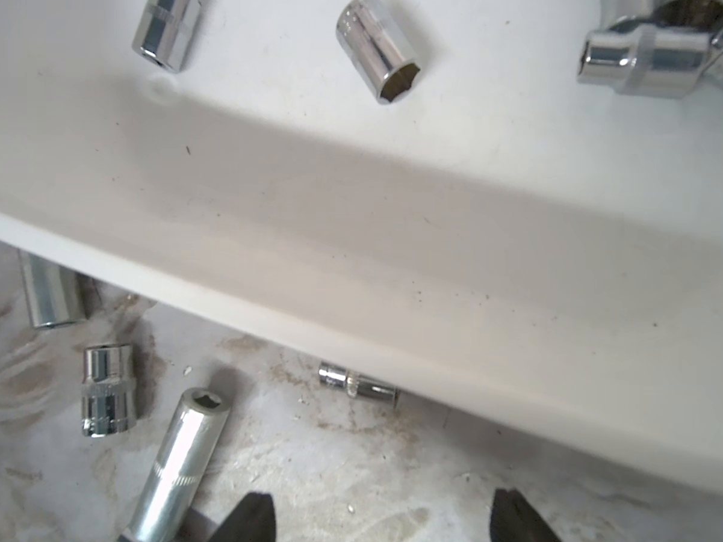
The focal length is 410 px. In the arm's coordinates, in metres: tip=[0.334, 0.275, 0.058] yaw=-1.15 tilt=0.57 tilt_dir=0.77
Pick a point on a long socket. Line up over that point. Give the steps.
Long socket: at (182, 466)
Spot straight below the gripper: (414, 452)
Error right in the picture ≈ -0.078 m
Error up in the picture ≈ -0.006 m
Picture right, in the arm's axes = (cos(yaw), sin(yaw)) = (cos(-1.15), sin(-1.15)) = (0.408, -0.913)
Picture up, in the arm's axes = (-sin(yaw), cos(yaw)) = (0.913, 0.408)
Move = error right × picture right + error up × picture up = -0.078 × (0.408, -0.913) + (-0.006) × (0.913, 0.408) = (-0.037, 0.069) m
Goal = tip + move = (0.334, 0.275) + (-0.037, 0.069) = (0.297, 0.344) m
Distance to move = √((-0.037)² + 0.069²) = 0.078 m
Lined up before moving (within 0.02 m)? 0.078 ≥ 0.02, so no
